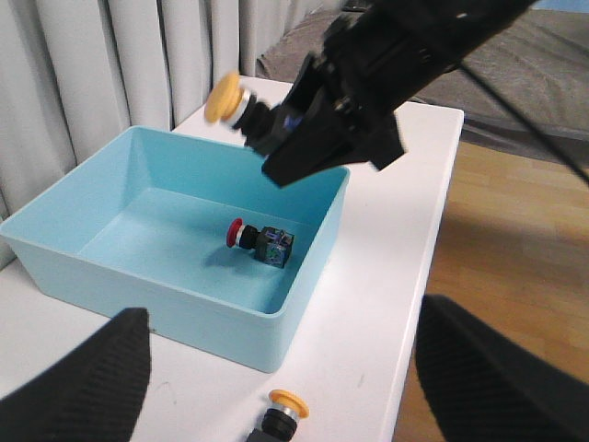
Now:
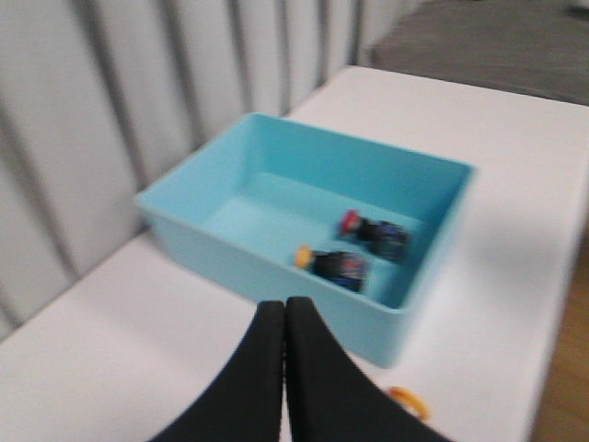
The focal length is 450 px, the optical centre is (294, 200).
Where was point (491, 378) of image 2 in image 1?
[369, 367]
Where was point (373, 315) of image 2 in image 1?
[251, 322]
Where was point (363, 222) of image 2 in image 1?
[253, 230]
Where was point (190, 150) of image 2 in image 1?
[67, 169]
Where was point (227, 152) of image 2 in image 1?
[105, 169]
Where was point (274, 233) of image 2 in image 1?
[162, 249]
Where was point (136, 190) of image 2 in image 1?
[2, 217]
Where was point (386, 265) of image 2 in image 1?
[271, 270]
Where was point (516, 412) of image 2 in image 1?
[391, 395]
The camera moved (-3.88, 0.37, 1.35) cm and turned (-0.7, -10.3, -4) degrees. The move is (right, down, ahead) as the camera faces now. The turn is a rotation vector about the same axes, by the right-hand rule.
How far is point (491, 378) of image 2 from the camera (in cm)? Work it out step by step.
Match in image 1: (369, 367)
Lens distortion: small
Without the rotation = (369, 367) rotated by (0.7, 10.3, 4) degrees = (443, 376)
Shift in x = 443 - 491 = -48 px
Pixels from centre = 443 - 294 = 149 px
Depth = (focal length * move right - pixels from centre * move ahead) / shift = (450 * (-3.88) - 149 * 1.35) / (-48) = (-1746 - 201.15) / (-48) = -1947.15 / (-48) = 40.6 cm
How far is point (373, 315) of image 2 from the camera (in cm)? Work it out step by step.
Match in image 1: (251, 322)
Lens distortion: small
Without the rotation = (251, 322) rotated by (0.7, 10.3, 4) degrees = (324, 315)
Shift in x = 324 - 373 = -49 px
Pixels from centre = 324 - 294 = 30 px
Depth = (focal length * move right - pixels from centre * move ahead) / shift = (450 * (-3.88) - 30 * 1.35) / (-49) = (-1746 - 40.5) / (-49) = -1786.5 / (-49) = 36.5 cm
